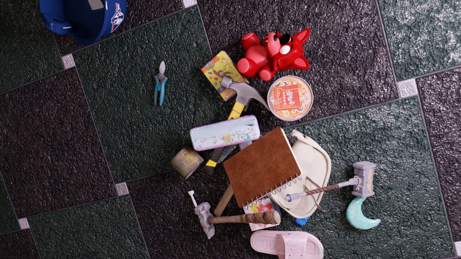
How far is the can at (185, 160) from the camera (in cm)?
108.7
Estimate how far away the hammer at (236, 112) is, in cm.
103.1
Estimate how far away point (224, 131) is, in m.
0.99
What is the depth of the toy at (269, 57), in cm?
94.1
